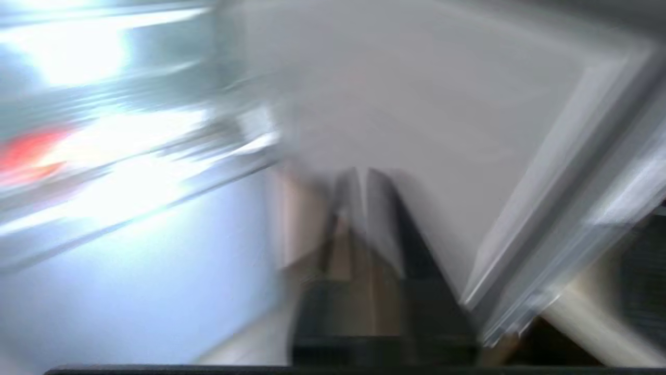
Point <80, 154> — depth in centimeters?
50.4 cm

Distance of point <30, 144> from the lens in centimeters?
45.9 cm

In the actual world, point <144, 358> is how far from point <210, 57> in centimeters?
80.6 cm

